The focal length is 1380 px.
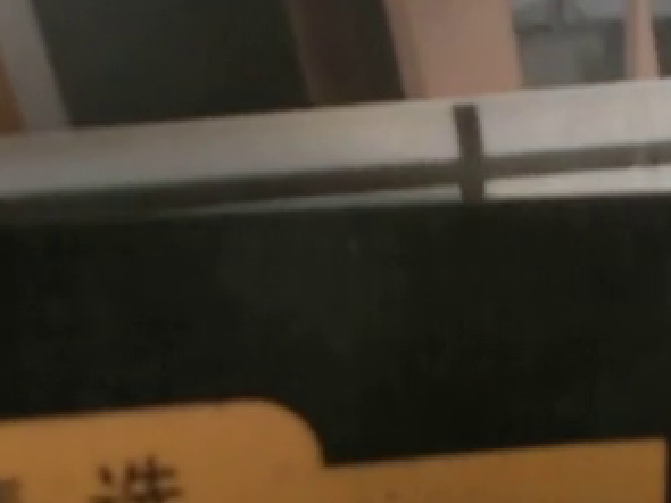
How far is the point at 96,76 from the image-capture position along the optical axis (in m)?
0.135

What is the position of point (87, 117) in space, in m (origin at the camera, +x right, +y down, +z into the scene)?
(-0.023, -0.013, 0.135)

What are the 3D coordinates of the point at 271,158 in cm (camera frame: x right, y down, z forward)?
(-0.6, -0.9, 13.8)

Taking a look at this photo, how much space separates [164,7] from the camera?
13.6 cm

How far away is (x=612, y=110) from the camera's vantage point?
146 millimetres

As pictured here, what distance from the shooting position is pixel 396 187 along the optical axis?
0.141 m

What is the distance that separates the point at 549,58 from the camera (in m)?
0.144

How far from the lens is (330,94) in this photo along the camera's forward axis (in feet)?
0.457

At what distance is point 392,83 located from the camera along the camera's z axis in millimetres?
141

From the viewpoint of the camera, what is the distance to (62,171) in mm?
134

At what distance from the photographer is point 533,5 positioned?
14.4 cm

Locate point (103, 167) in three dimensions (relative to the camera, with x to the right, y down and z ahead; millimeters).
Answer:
(-22, -8, 135)
